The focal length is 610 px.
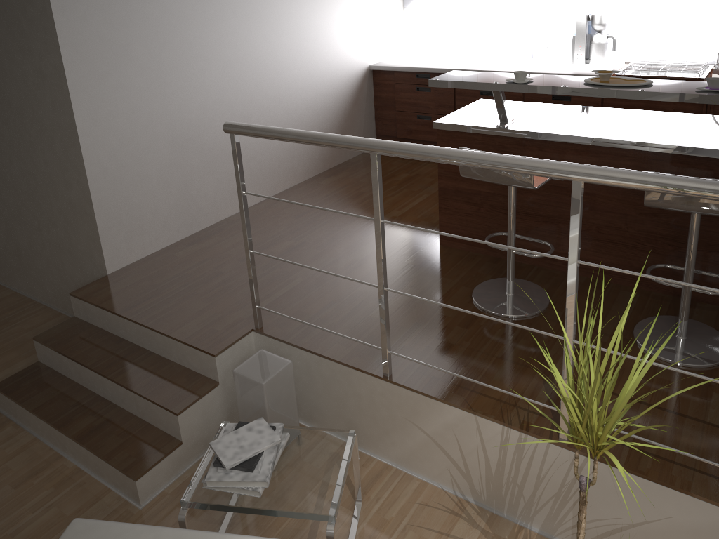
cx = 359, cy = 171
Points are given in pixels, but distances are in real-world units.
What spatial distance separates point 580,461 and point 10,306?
3901mm

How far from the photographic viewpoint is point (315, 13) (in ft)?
16.4

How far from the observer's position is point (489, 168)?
206cm

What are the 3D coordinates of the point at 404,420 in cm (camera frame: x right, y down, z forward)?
(19, 106, 263)

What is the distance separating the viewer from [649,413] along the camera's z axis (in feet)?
7.63

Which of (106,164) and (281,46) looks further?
(281,46)

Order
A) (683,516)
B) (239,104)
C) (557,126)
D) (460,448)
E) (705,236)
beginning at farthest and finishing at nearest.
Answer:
(239,104) > (557,126) > (705,236) > (460,448) > (683,516)

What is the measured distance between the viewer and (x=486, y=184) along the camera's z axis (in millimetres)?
3521

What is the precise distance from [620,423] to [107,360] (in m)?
2.58

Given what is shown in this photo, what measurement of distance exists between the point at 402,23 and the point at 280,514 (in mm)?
4882

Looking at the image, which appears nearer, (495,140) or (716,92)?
(716,92)

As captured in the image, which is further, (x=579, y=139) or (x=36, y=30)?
(x=36, y=30)

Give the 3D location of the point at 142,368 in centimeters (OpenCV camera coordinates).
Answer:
(-107, 98, 304)

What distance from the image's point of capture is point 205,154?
4.23 metres

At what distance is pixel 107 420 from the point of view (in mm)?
2918

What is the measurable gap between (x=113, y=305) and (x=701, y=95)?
3078 millimetres

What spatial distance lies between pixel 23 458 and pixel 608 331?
2.82m

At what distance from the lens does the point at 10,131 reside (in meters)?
3.89

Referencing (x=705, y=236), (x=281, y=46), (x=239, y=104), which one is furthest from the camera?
(x=281, y=46)

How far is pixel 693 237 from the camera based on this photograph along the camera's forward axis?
2.57 meters

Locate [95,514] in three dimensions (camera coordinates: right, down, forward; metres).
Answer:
(-1.11, 1.45, 2.59)

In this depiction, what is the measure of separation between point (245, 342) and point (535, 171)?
1755 millimetres

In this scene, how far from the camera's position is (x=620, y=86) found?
286 cm
